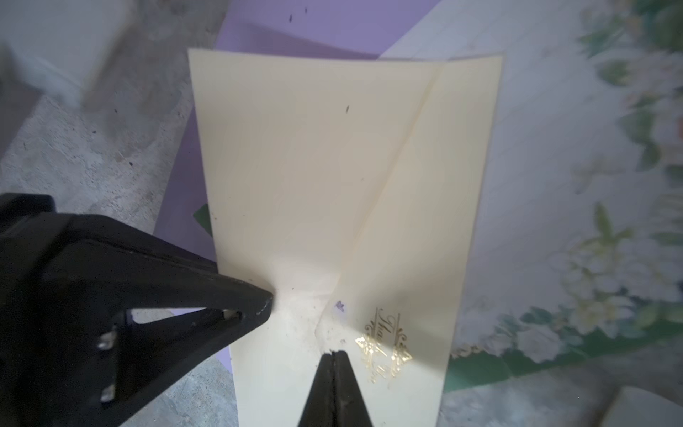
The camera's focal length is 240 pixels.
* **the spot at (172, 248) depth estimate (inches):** 4
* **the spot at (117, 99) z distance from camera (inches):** 6
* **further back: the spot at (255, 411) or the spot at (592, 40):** spot at (255, 411)
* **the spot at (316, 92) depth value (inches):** 4
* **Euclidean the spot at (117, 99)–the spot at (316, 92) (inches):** 5
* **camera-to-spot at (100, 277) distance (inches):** 3
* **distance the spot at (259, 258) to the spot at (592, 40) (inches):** 6
